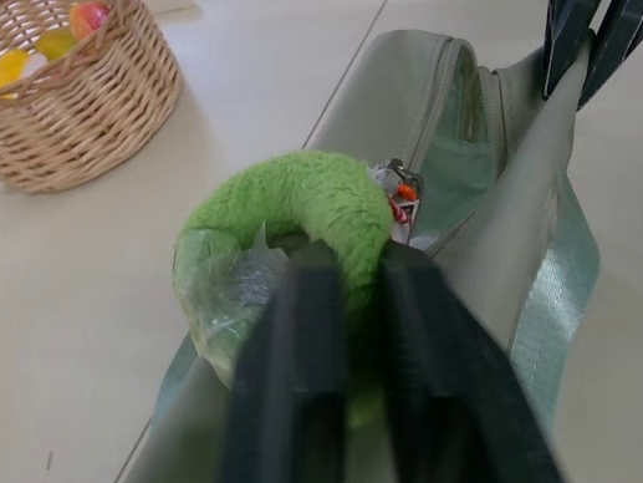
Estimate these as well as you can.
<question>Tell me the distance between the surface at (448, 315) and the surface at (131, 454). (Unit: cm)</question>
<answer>25.3</answer>
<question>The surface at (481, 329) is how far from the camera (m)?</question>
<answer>0.070</answer>
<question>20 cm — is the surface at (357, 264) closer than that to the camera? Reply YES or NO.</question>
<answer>YES</answer>
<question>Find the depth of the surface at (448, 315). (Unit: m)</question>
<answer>0.070</answer>
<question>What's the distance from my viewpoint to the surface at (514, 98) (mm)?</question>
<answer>153</answer>
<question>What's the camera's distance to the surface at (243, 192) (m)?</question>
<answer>0.105</answer>
